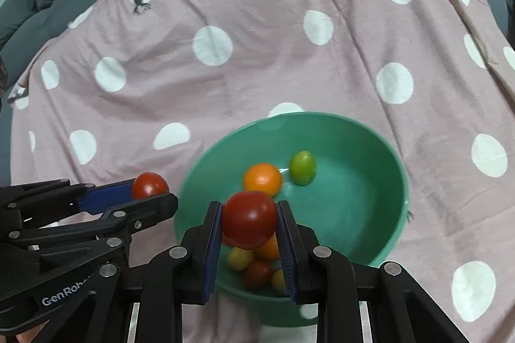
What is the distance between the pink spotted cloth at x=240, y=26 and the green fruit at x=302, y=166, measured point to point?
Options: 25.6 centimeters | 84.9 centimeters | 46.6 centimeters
25.6 centimeters
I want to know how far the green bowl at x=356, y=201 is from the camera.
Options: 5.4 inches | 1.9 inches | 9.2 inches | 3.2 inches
9.2 inches
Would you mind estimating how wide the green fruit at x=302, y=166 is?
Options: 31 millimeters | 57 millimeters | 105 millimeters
31 millimeters
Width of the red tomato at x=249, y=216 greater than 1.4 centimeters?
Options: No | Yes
Yes
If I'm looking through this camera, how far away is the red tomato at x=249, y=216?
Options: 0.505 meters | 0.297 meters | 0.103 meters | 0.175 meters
0.103 meters
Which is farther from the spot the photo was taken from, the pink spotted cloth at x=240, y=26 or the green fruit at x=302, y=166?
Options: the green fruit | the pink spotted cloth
the pink spotted cloth
